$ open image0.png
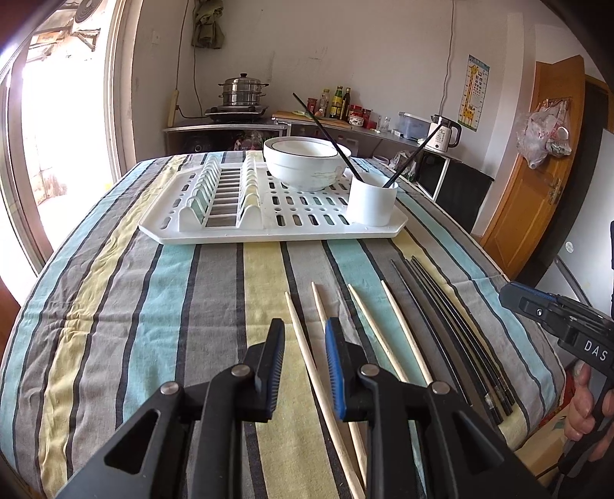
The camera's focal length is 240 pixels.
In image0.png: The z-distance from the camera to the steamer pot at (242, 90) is 106cm.
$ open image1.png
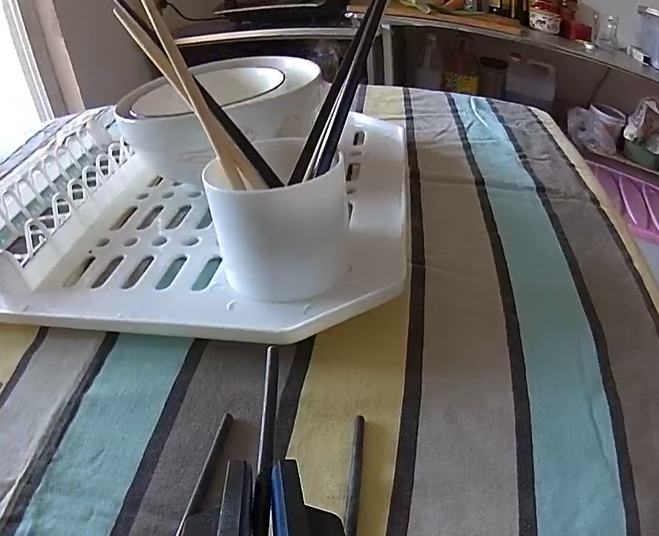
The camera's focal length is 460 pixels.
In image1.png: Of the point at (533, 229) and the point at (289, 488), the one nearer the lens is the point at (289, 488).
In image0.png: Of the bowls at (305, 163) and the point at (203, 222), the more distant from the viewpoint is the bowls at (305, 163).
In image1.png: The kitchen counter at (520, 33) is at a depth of 96cm.
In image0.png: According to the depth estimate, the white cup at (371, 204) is 30cm from the camera.
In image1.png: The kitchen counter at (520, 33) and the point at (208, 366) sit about 113cm from each other.
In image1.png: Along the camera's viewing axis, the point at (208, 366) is 20cm out.
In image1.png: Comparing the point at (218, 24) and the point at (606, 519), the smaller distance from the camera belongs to the point at (606, 519).
